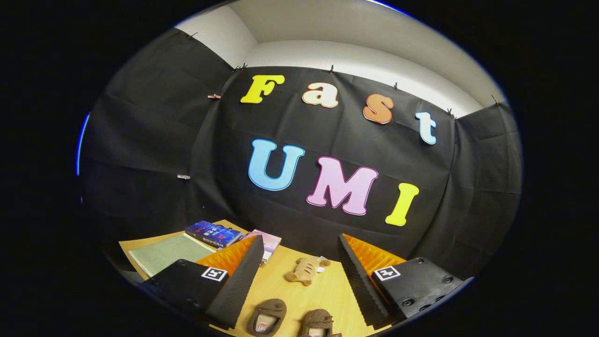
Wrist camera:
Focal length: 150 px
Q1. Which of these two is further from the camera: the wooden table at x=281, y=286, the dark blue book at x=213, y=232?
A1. The dark blue book.

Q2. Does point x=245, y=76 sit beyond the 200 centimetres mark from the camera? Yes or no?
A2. No.

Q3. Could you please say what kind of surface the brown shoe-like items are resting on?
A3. They are resting on a light wooden table.

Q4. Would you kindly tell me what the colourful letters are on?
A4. The colourful letters are on the black cloth backdrop.

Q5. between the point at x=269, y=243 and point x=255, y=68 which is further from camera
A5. Point x=255, y=68.

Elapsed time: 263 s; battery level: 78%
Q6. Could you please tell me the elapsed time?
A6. The elapsed time is 263 s.

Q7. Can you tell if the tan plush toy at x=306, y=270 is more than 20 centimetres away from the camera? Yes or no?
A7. Yes.

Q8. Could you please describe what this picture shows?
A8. A fisheye view shows a two-jawed gripper over a wooden table holding a small tan plush toy, a pair of brown shoe-like items and some book-like items, with colourful letters spelling "Fast UMI" on a black cloth behind.

